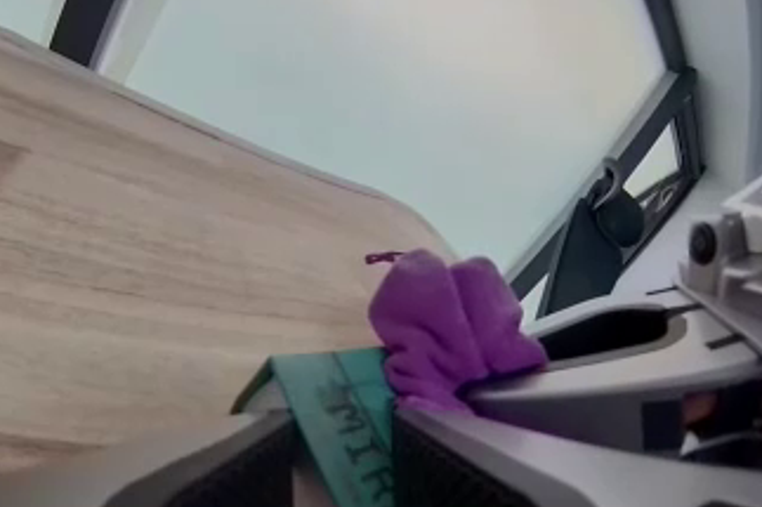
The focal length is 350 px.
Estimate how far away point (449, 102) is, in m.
0.862
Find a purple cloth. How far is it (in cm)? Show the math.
Position in the image: (444, 321)
Edges: (408, 252), (473, 381)
Span in pixels = sqrt((473 - 408)^2 + (381 - 252)^2) = 144 px
Real span ≈ 5.5 cm
Distance = focal length * real span / span in pixels = 350 * 5.5 / 144 = 13.4 cm
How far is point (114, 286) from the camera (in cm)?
13.7
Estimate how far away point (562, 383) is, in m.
0.102
